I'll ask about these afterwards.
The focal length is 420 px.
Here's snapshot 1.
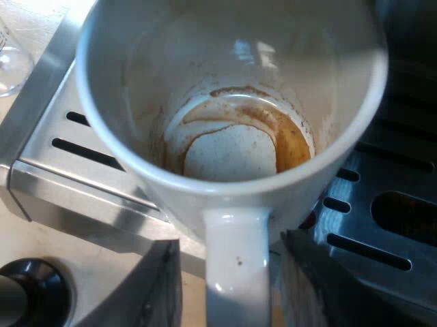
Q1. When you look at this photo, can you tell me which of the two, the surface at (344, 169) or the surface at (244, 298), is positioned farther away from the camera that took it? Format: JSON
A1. {"result": "surface at (344, 169)"}

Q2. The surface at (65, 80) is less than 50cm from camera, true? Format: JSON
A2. {"result": true}

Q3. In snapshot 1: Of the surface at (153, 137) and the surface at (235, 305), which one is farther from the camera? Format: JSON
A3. {"result": "surface at (153, 137)"}

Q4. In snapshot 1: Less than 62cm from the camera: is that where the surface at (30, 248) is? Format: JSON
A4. {"result": true}

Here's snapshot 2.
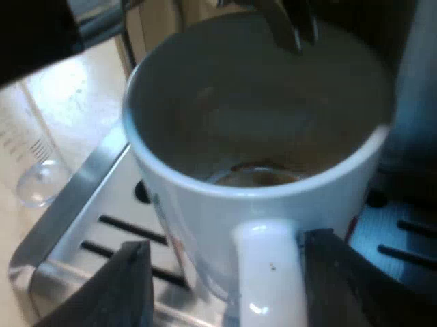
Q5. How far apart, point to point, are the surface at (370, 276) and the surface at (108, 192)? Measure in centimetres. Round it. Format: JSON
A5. {"result_cm": 16}

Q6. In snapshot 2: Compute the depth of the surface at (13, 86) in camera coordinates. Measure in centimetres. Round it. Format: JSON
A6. {"result_cm": 23}

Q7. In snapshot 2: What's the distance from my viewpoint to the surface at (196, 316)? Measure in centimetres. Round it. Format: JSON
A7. {"result_cm": 18}

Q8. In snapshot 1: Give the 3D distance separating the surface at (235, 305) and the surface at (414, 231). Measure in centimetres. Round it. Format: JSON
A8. {"result_cm": 12}

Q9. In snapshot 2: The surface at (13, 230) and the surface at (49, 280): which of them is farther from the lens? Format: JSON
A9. {"result": "surface at (13, 230)"}

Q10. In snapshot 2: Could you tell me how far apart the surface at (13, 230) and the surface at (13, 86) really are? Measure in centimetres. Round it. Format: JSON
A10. {"result_cm": 10}

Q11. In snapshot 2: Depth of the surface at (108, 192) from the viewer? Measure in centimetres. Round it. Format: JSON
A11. {"result_cm": 23}

